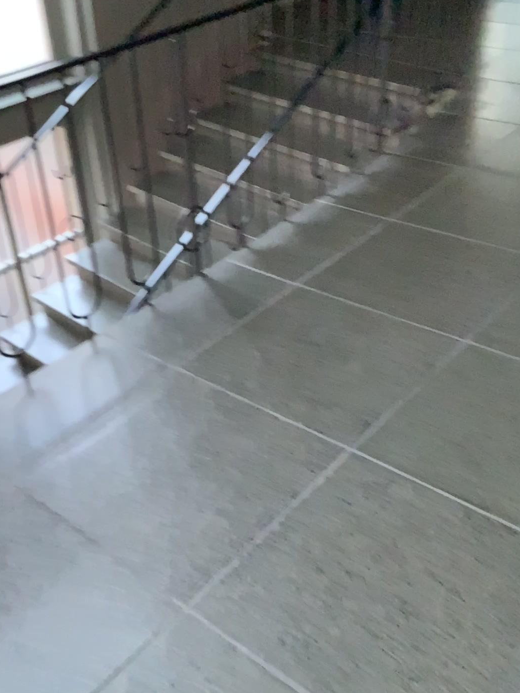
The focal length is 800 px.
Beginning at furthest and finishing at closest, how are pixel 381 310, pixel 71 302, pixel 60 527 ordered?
pixel 381 310 → pixel 71 302 → pixel 60 527

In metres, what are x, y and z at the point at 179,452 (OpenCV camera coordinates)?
(-0.23, 0.30, 2.28)

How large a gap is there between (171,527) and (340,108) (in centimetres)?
227

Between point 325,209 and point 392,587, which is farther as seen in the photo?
point 325,209

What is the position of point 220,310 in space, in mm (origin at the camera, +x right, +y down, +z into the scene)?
(-145, -132, 2918)

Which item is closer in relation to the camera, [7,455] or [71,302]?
[7,455]

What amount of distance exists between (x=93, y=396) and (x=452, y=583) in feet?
4.04

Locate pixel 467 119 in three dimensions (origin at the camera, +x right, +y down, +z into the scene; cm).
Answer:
(115, -126, 450)

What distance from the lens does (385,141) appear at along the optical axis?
4.09m

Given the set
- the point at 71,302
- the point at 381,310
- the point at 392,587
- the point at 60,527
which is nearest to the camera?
the point at 392,587

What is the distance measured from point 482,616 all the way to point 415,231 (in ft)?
6.38

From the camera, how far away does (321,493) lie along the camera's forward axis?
212cm

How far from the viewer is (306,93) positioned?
10.9 feet

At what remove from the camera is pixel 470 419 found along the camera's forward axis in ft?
7.70

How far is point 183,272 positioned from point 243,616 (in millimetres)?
1635

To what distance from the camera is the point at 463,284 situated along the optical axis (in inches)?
118

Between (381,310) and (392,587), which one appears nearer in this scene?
(392,587)

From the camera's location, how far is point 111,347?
2741mm

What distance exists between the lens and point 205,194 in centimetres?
299

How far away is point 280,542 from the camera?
6.50ft

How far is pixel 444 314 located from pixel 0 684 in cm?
186

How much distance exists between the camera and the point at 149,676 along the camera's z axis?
168 centimetres

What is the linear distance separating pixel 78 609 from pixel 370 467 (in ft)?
2.80
